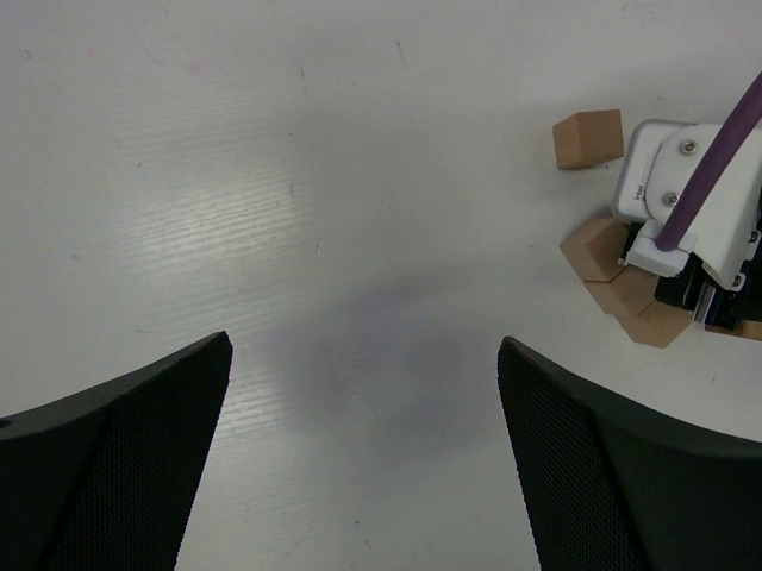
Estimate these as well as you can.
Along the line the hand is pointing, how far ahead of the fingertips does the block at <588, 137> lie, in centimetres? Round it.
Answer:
18 centimetres.
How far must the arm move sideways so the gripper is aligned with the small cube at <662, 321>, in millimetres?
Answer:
190 millimetres to the right.
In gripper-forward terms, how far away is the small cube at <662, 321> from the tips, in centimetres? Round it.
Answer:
10 centimetres.
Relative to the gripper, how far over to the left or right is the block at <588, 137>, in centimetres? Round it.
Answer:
13 centimetres to the right.
